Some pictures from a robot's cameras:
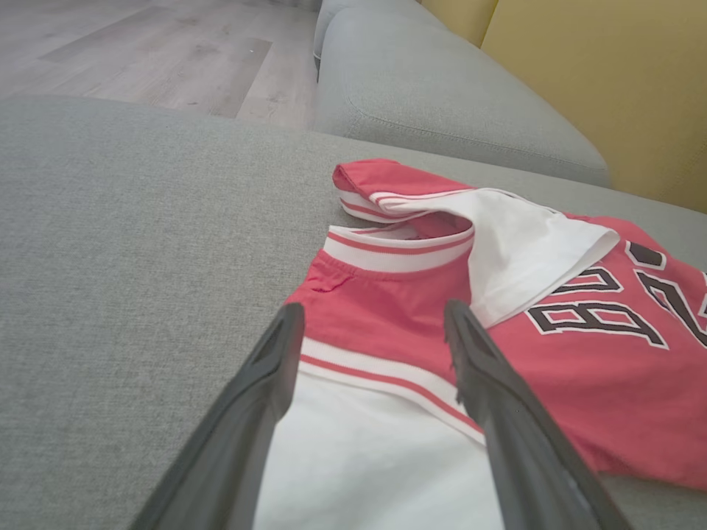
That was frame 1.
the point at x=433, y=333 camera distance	7.6 inches
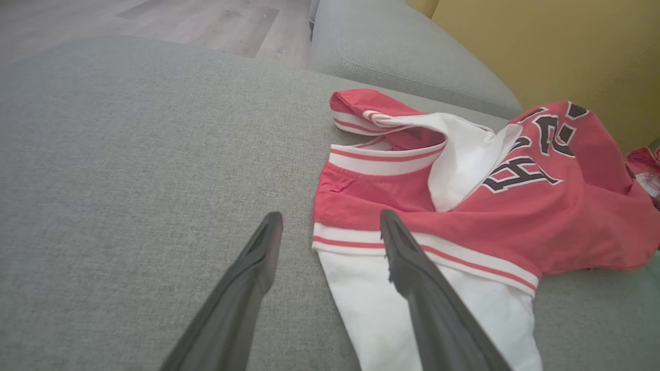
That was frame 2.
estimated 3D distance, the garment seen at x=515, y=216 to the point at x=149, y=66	14.8 inches
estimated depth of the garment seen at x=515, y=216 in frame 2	6.8 inches
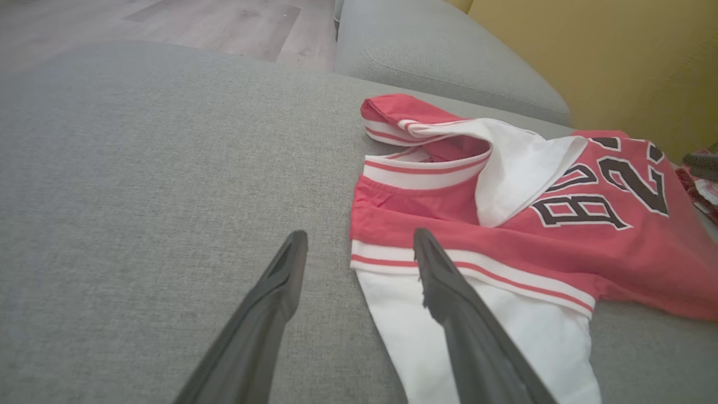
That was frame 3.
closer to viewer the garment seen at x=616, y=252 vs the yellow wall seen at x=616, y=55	the garment
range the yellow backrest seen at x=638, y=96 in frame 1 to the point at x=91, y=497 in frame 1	38.7 inches
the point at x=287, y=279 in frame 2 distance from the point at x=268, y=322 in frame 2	1.0 inches
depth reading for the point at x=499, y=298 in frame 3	6.3 inches
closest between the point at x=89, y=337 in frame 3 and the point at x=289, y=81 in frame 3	the point at x=89, y=337 in frame 3
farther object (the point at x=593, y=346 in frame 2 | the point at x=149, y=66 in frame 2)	the point at x=149, y=66 in frame 2
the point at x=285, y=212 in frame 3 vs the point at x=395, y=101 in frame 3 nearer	the point at x=285, y=212 in frame 3
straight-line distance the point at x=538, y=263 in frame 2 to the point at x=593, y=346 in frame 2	2.8 inches
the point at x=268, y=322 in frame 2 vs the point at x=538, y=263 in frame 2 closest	the point at x=268, y=322 in frame 2
